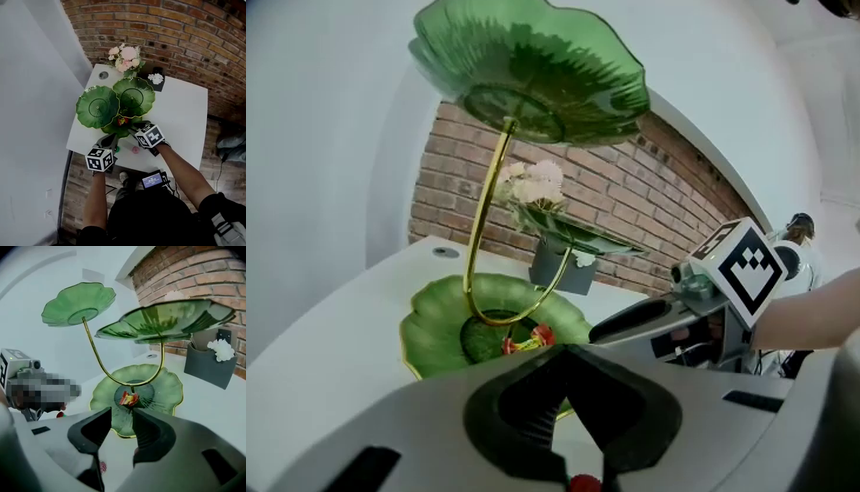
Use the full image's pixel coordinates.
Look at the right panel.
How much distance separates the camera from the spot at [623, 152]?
approx. 60.7 centimeters
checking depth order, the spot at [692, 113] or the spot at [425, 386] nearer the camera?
the spot at [425, 386]
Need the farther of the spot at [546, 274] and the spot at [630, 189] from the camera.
the spot at [630, 189]
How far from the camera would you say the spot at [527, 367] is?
approx. 7.2 centimeters
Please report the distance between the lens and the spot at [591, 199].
approx. 63.9 centimeters
